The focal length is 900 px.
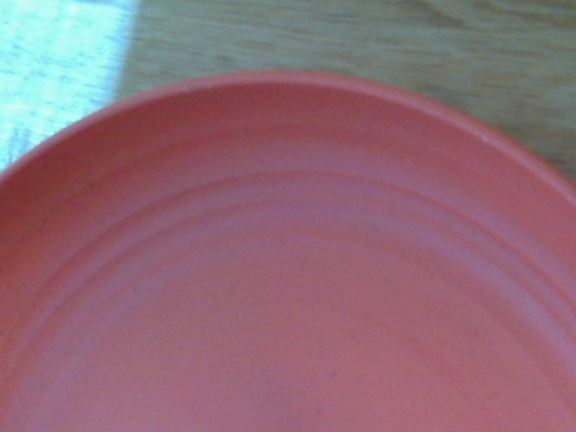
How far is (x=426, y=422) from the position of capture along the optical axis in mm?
176

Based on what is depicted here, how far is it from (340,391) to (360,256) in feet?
0.093

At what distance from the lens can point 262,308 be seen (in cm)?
19.7

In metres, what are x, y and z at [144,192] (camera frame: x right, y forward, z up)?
(-0.032, 0.204, 0.005)

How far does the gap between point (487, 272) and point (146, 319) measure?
0.264 ft

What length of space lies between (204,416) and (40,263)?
5.3 cm

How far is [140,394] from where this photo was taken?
0.206 metres

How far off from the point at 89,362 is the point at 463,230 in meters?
0.094

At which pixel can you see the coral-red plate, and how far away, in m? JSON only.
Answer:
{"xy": [330, 386], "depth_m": 0.187}

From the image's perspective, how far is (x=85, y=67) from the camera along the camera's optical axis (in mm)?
244

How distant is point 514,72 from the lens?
0.190 meters

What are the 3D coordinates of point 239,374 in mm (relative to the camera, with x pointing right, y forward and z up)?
(-11, 197, -35)

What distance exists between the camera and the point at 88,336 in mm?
213

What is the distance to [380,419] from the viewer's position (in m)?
0.180

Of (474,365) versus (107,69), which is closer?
(474,365)

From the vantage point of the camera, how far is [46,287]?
8.44 inches
